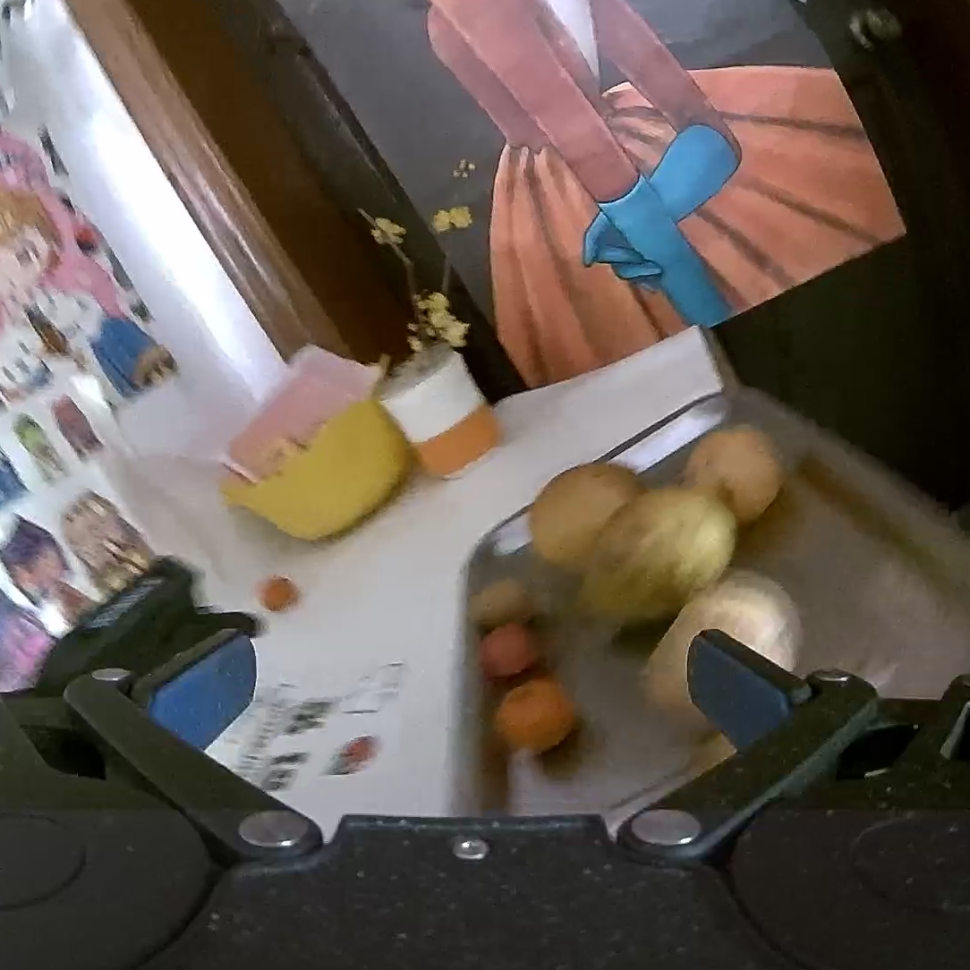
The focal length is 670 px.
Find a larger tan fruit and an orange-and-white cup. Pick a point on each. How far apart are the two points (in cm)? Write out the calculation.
Larger tan fruit: at (575, 501), depth ≈ 32.2 cm
Orange-and-white cup: at (430, 396), depth ≈ 57.7 cm
Gap across the image ≈ 11.7 cm
Depth gap = 57.7 - 32.2 = 25.5 cm
Distance = √(gap across the image² + depth gap²) = √(11.7² + 25.5²) = 28.1 cm
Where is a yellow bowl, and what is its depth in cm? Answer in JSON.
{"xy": [356, 457], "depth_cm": 60.3}
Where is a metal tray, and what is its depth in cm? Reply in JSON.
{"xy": [903, 602], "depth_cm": 19.0}
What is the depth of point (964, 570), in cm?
16.7
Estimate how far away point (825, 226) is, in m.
0.75
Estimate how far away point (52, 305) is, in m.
0.55
